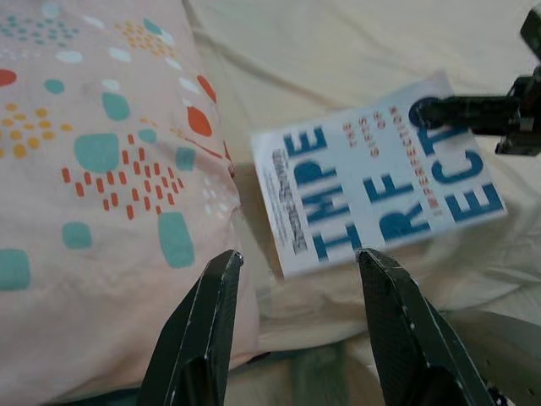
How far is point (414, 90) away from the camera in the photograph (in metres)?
0.351

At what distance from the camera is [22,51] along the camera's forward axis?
0.831 ft

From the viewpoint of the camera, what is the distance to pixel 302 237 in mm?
330

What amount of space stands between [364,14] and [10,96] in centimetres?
54.8

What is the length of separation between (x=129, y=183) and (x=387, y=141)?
0.248 metres

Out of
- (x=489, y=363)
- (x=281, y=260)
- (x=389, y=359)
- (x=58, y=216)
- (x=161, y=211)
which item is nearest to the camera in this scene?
(x=389, y=359)

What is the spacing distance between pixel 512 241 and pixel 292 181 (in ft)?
0.938

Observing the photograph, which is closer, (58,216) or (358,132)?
(58,216)

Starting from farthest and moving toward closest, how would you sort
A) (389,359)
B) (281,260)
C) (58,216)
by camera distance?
1. (281,260)
2. (58,216)
3. (389,359)

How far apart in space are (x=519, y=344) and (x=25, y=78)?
0.489 metres

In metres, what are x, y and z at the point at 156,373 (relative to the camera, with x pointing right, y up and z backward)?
(-0.022, -0.032, -0.065)

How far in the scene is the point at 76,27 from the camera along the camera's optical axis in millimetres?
295

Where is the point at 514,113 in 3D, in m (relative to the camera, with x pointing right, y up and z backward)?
(0.198, 0.075, -0.285)

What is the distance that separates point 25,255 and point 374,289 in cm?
18.4

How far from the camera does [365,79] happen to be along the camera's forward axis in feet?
1.593

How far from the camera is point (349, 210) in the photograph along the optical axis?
1.105ft

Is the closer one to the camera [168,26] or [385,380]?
[385,380]

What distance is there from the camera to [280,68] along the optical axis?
485 millimetres

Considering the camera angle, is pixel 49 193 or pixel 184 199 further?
pixel 184 199

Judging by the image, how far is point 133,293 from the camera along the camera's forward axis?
0.686 ft

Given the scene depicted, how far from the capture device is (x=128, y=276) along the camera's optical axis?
0.208 meters

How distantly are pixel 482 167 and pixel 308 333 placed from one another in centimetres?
24.9

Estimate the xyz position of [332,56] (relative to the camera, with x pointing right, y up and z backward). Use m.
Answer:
(0.086, 0.218, -0.510)
